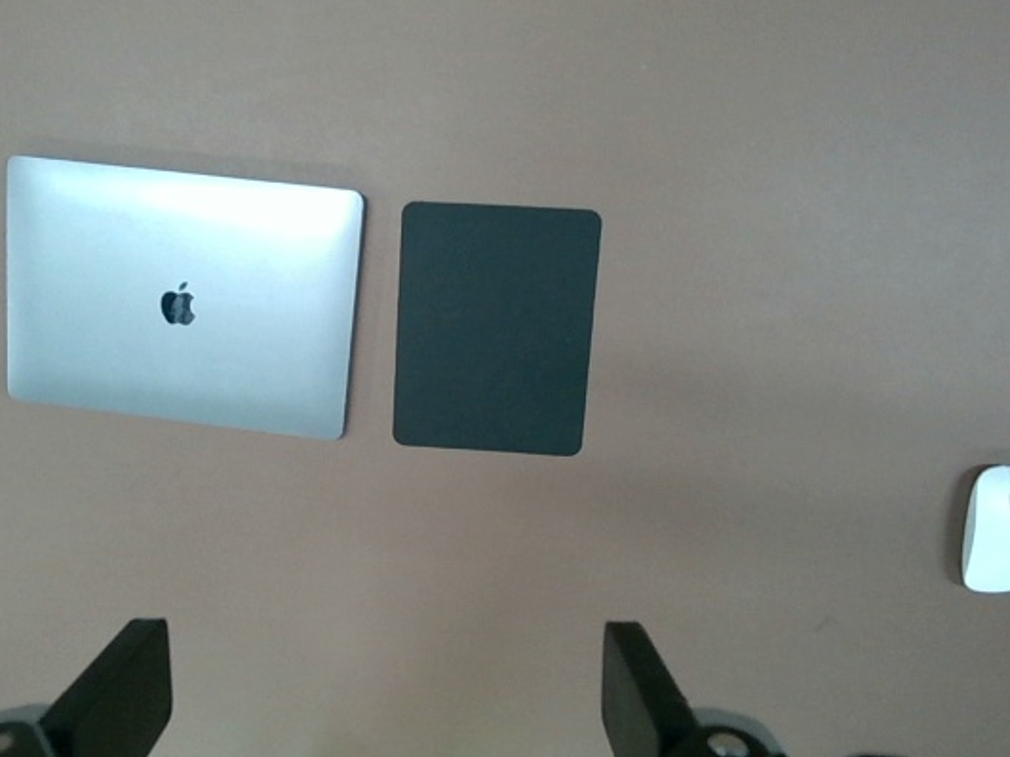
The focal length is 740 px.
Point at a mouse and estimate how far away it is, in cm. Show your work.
Location: (997, 525)
Edges: (997, 465), (997, 592)
Size in the image = 592 - 465 = 127 px
Physical size ≈ 11.0 cm
Distance = focal length × physical size / size in the image = 740 × 11.0 / 127 = 64.1 cm
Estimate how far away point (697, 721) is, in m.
0.116
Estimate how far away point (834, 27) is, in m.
0.570
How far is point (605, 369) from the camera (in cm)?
62.6
